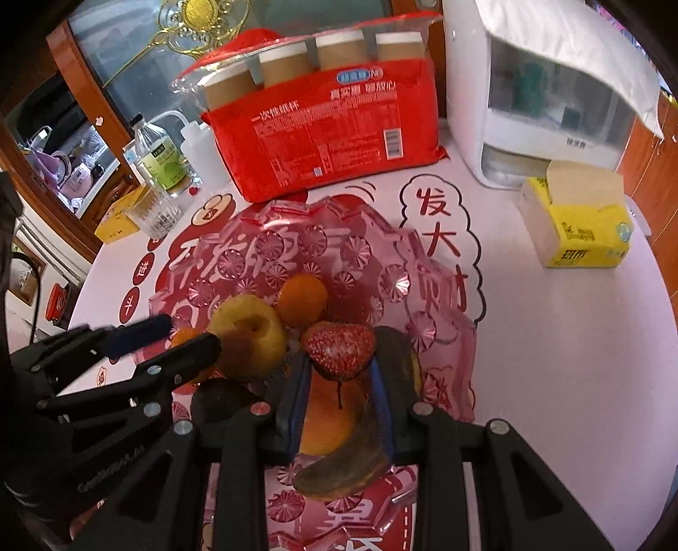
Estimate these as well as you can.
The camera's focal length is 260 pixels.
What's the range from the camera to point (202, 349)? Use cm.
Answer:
About 12.0 centimeters.
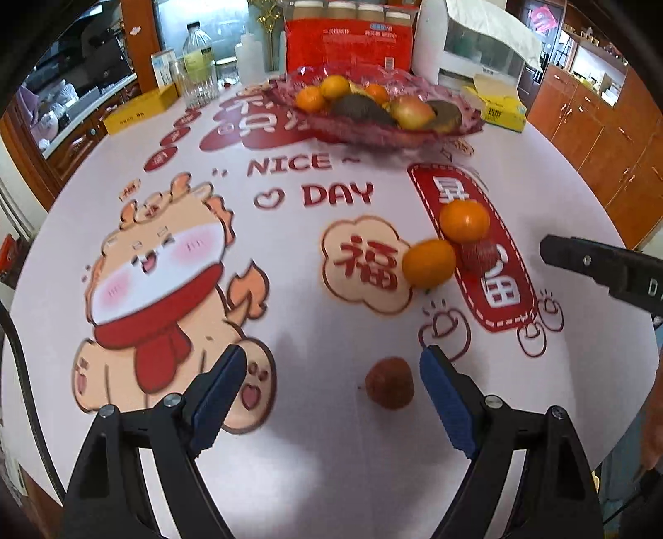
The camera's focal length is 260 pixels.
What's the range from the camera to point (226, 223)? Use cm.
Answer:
About 21.3 centimeters.
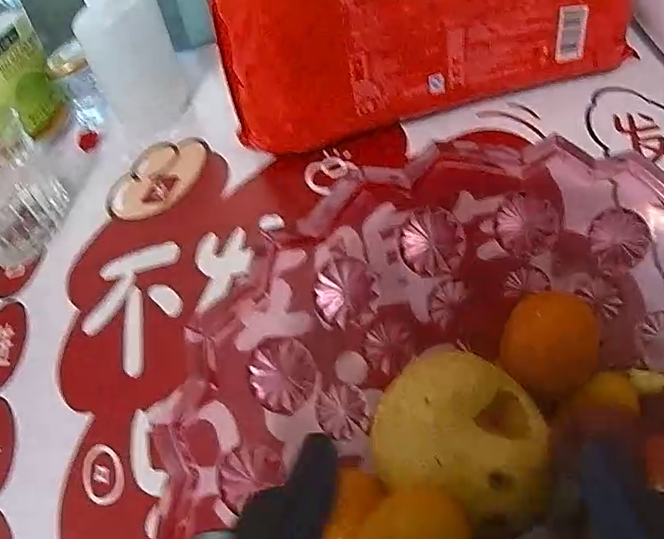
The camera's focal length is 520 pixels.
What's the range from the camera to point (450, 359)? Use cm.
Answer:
About 17.4 centimeters.
